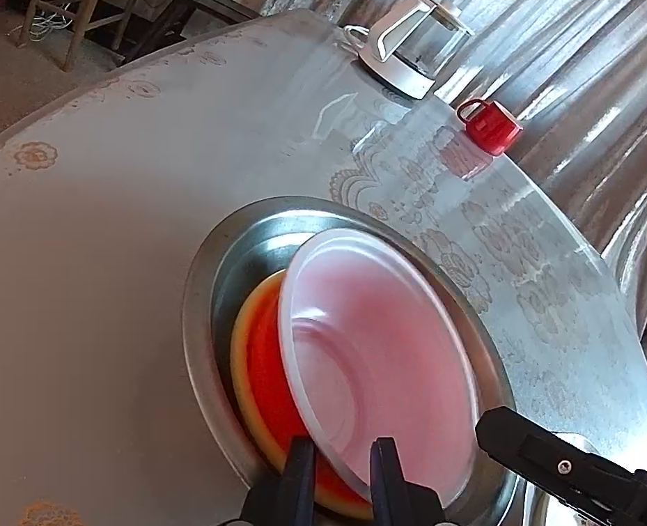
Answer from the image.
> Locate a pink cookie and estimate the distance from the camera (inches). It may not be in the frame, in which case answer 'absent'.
absent
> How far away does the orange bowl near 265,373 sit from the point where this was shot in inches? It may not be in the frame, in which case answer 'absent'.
4.9 inches
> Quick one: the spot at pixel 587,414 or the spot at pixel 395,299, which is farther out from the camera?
the spot at pixel 587,414
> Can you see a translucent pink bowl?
yes
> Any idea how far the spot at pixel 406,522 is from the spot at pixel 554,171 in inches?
79.5 inches
